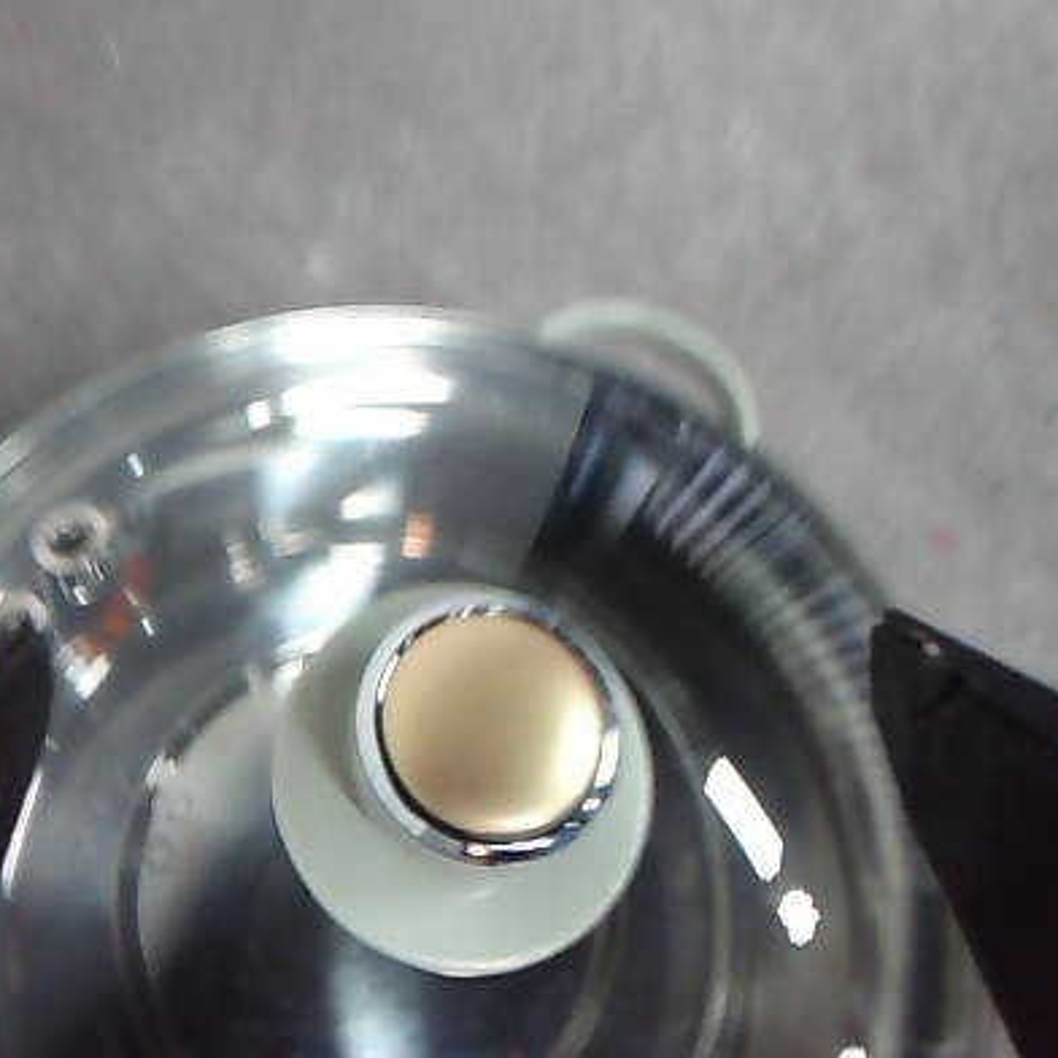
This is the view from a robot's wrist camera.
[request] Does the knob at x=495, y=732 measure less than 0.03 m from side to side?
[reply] no
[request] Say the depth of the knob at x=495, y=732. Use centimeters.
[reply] 21.0 cm
